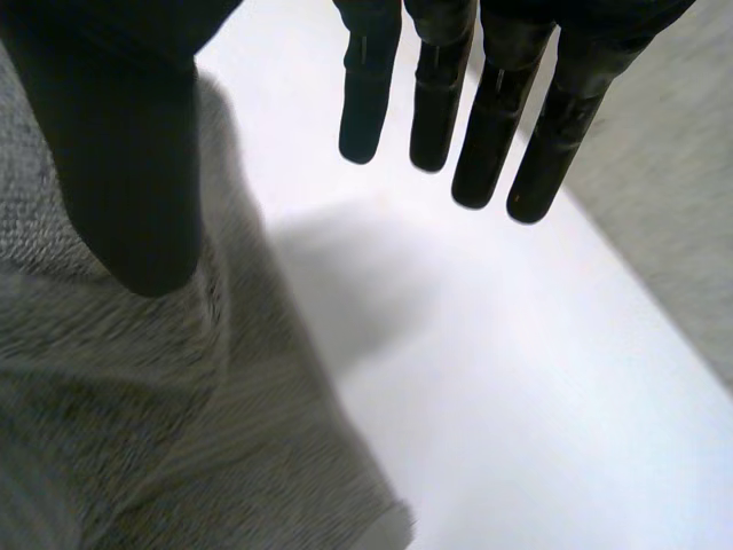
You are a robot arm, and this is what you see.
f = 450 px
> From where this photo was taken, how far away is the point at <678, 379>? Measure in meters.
About 0.445 m.
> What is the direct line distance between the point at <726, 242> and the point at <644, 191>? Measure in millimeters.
About 99 mm, straight-line.
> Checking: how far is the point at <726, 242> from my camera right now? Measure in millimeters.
It's 491 mm away.
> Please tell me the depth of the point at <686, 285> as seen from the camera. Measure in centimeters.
It's 52.7 cm away.
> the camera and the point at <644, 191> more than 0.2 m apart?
yes
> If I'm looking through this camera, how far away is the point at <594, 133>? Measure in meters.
0.540 m or so.
